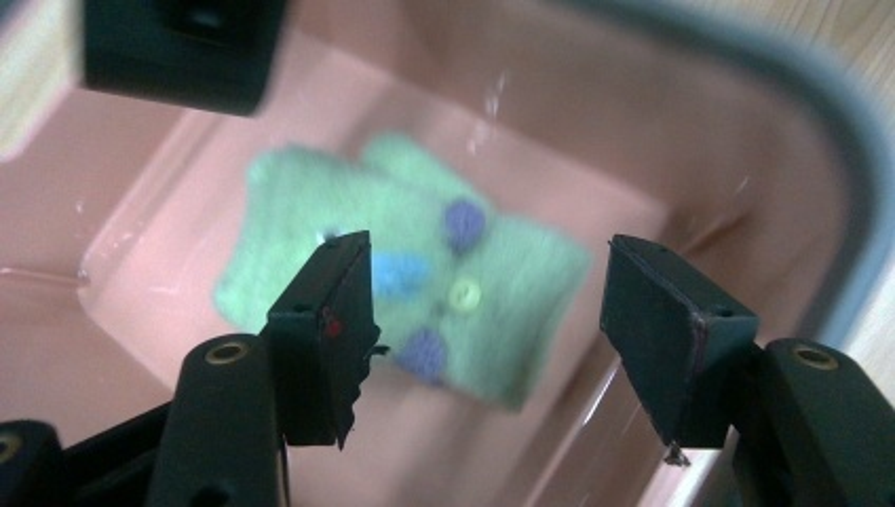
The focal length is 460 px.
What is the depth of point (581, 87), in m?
0.143
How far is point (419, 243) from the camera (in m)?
0.145
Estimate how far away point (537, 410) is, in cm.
16.7
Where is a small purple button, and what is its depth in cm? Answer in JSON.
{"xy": [465, 216], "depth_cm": 14.9}
